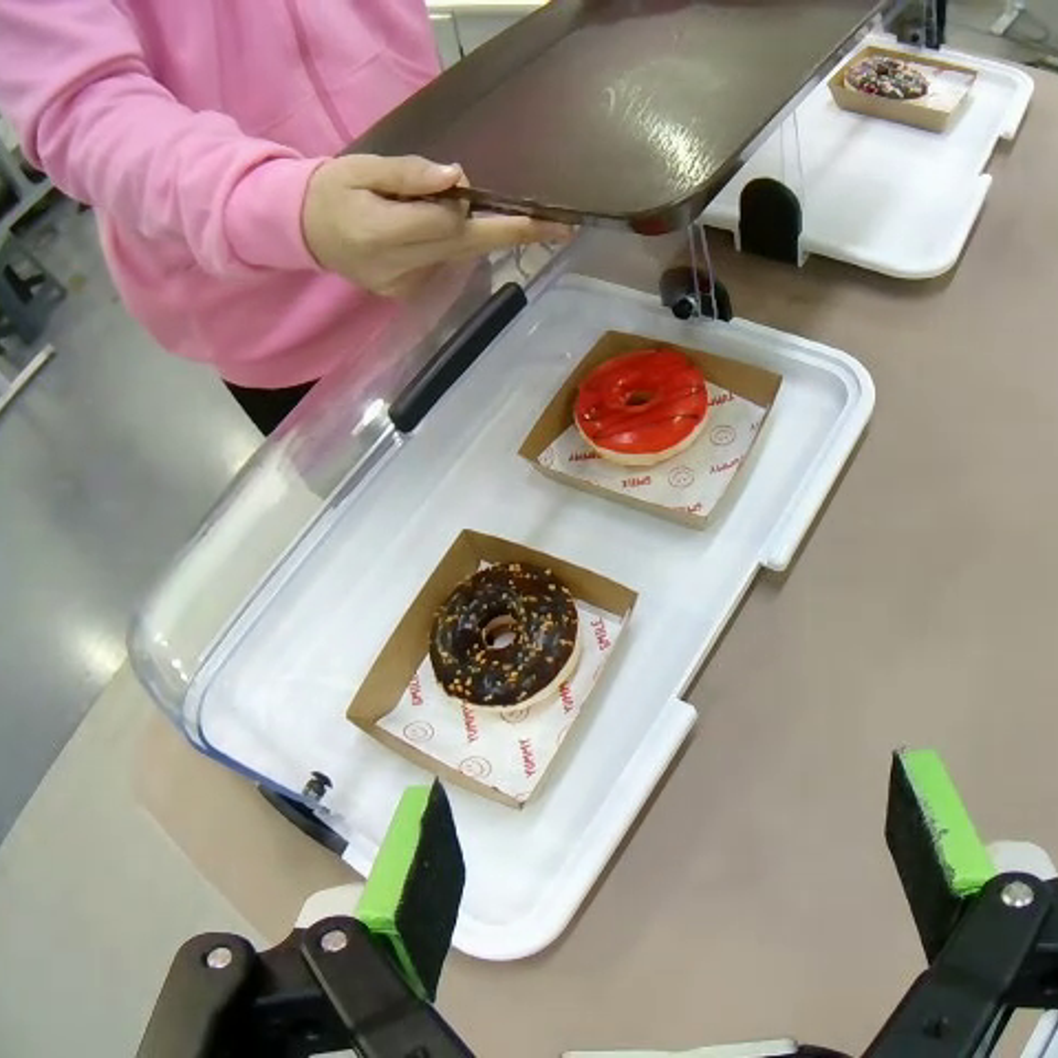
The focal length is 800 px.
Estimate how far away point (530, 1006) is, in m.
0.375
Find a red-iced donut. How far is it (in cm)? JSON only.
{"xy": [642, 406], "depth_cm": 53.1}
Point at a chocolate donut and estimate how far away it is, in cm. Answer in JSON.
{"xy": [505, 627], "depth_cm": 46.2}
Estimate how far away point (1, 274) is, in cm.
229.6
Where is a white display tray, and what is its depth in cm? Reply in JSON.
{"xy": [276, 684], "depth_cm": 49.6}
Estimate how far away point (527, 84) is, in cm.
46.2
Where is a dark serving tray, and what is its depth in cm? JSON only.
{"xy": [602, 111], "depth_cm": 42.1}
